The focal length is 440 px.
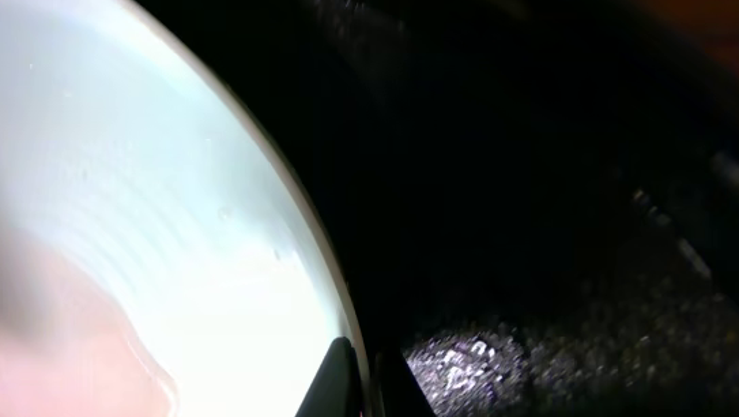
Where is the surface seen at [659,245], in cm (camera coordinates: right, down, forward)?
(5.2, 0.7, 8.2)

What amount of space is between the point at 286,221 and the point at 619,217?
0.063 m

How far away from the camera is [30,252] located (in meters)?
0.105

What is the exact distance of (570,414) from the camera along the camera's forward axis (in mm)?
96

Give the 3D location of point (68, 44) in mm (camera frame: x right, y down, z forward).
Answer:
(-62, -34, 87)

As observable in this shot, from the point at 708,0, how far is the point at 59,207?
13.1cm

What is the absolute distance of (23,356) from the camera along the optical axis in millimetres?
118

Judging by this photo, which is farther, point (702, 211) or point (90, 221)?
point (90, 221)

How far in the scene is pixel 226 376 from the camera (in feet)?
0.349

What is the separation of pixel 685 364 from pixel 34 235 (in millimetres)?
145

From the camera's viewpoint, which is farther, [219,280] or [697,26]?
[219,280]

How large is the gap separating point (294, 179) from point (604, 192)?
58 mm

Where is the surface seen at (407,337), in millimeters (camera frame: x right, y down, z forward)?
(8, 29, 98)

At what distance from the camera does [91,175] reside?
95 millimetres

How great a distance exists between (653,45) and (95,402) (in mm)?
153

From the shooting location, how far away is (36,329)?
114 millimetres

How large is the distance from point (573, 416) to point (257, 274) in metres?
0.075

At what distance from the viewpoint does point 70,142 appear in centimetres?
9.3

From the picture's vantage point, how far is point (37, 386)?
12.0 centimetres

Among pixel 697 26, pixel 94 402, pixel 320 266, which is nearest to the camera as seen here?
pixel 697 26

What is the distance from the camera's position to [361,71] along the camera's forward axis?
0.082m

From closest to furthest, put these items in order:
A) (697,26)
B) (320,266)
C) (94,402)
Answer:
(697,26), (320,266), (94,402)

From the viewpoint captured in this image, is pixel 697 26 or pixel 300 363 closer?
pixel 697 26
